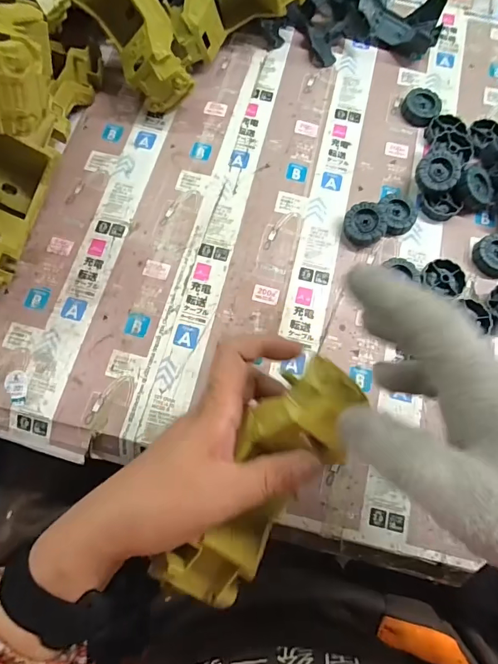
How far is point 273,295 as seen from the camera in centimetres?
38.7

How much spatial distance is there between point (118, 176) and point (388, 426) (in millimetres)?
357

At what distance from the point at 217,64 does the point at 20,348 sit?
0.359 m

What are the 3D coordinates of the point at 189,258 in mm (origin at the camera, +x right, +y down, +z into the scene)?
(-55, -68, 394)

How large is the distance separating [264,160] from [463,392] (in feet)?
1.040

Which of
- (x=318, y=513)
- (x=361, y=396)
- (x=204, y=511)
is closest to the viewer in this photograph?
(x=204, y=511)

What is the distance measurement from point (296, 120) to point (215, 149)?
0.093 metres

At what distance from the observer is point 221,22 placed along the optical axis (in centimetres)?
44.2

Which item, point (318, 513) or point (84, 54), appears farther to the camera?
point (84, 54)

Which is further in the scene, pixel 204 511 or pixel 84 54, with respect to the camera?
pixel 84 54

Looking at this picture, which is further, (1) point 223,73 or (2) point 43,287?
(1) point 223,73

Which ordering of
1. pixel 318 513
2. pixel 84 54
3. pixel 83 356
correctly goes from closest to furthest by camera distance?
pixel 318 513, pixel 83 356, pixel 84 54

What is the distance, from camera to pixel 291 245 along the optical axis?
1.324ft

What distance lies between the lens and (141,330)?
37.3 centimetres

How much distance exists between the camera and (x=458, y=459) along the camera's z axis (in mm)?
189

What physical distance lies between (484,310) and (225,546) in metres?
0.298

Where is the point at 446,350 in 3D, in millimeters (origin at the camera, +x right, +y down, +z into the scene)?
(94, 9, 202)

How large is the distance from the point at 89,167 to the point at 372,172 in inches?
11.23

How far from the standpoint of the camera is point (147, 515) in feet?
0.715

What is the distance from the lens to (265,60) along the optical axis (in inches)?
18.31

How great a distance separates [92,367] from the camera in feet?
1.192

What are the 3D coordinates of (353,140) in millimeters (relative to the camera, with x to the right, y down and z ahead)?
(108, -199, 441)

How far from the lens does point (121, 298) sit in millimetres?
382
